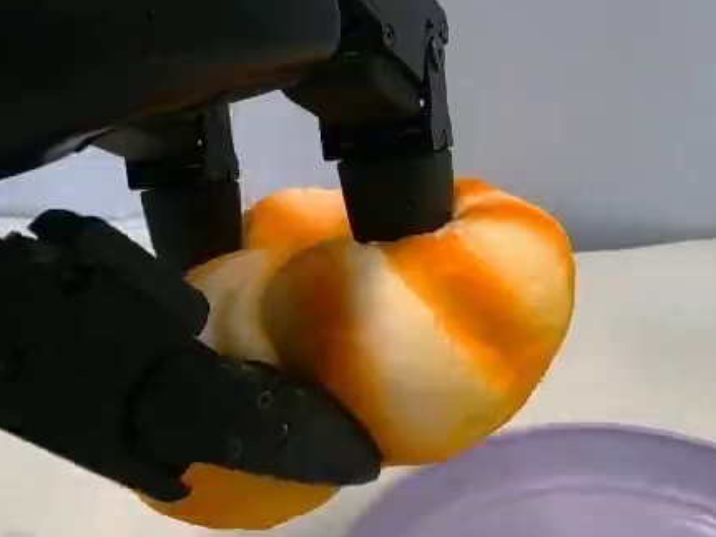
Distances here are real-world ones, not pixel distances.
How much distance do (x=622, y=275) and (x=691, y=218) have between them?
8.6cm

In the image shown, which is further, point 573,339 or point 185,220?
point 573,339

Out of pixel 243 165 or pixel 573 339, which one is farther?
pixel 243 165

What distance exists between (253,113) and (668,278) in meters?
0.299

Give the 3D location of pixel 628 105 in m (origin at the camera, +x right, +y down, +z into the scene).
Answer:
(0.176, -0.106, 0.420)

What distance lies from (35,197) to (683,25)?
49.1 centimetres

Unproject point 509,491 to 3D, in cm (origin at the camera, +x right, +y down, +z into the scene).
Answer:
(5.7, 8.4, 25.4)

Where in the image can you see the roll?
(391, 325)

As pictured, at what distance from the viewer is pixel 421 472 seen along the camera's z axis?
9.71 inches

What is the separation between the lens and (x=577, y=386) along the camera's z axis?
12.94 inches

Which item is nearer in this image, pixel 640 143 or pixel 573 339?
pixel 573 339

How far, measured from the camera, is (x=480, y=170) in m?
0.458

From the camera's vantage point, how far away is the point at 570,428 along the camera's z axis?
0.257 m

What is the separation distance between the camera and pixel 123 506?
274mm

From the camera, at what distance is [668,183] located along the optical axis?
0.446 m

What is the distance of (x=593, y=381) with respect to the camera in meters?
0.332

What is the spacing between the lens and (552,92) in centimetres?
42.2

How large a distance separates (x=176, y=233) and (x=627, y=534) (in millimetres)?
195
